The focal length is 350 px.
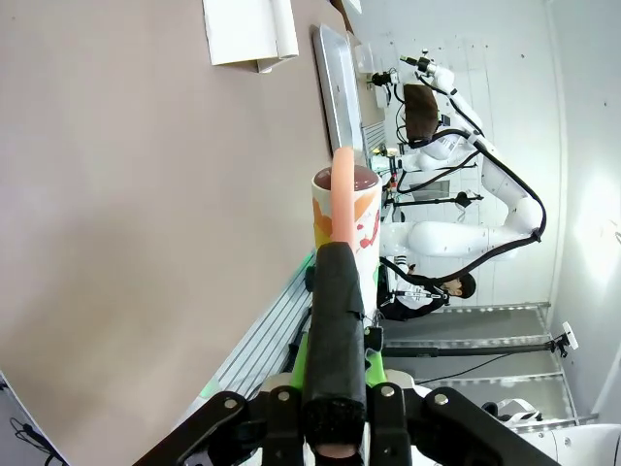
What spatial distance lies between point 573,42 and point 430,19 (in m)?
1.614

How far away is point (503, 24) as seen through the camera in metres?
2.917

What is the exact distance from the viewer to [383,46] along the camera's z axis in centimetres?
346.8

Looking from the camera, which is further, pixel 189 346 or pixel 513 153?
pixel 513 153

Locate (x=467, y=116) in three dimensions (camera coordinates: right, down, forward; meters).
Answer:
(0.944, -0.732, 1.897)

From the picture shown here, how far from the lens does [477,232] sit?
100.4cm

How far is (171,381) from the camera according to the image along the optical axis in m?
0.302

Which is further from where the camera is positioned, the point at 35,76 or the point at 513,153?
the point at 513,153

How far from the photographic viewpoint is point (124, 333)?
25.5 cm

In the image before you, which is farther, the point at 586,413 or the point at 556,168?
the point at 556,168

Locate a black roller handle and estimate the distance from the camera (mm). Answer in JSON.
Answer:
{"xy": [335, 291], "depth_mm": 130}

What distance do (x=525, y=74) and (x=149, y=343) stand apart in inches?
163.74

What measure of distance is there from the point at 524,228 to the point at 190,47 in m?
1.009

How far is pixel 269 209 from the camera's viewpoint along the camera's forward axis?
0.519 m

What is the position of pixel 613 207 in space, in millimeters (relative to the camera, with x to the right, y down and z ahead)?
(2711, -278, 2298)

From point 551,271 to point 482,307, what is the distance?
101.8 cm

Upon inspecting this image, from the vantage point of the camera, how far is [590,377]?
8.032 feet

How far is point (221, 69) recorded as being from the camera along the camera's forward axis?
400 millimetres
